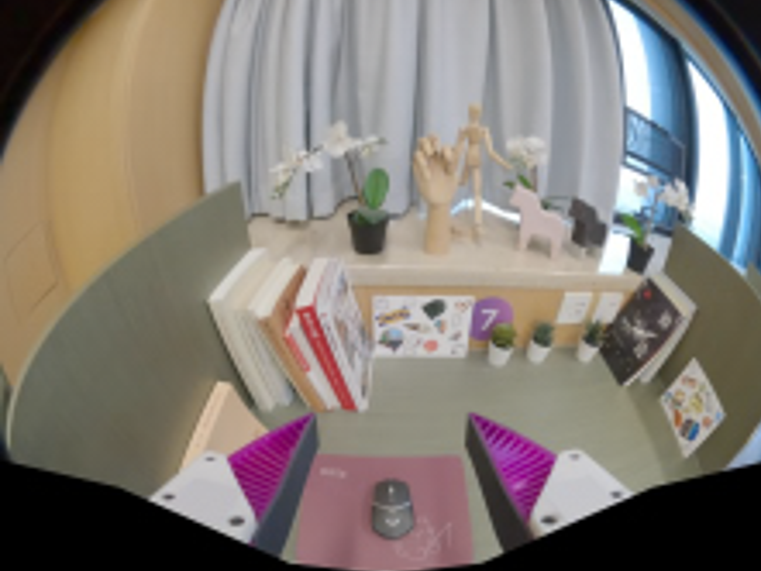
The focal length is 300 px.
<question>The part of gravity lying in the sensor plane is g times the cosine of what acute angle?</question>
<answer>31 degrees</answer>
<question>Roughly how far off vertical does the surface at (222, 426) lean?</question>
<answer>10 degrees</answer>
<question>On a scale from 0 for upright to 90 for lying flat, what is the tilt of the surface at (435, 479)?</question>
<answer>89 degrees</answer>
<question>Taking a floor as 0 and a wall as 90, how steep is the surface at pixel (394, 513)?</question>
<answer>6 degrees</answer>
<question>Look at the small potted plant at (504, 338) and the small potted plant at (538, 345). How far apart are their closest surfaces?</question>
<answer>47 millimeters</answer>
